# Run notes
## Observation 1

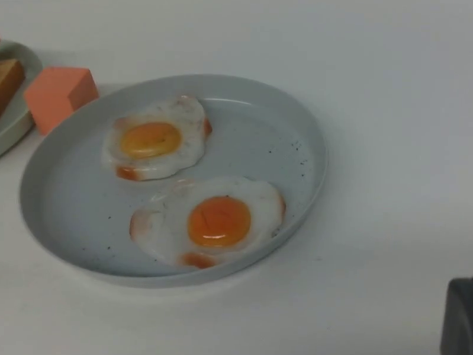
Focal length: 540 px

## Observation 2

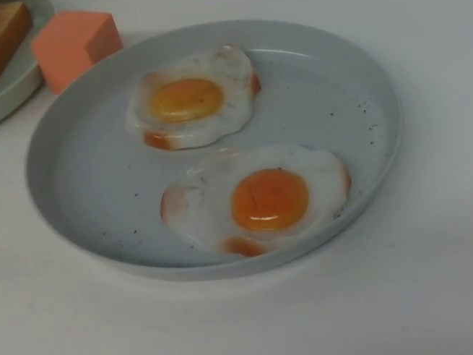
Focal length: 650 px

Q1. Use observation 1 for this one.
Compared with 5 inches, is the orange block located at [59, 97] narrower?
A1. yes

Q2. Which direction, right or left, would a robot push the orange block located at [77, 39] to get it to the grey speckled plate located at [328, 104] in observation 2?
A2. right

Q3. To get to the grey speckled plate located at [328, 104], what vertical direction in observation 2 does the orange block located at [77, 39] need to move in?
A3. down

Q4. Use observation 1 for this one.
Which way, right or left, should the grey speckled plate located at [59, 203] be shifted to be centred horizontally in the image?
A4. right

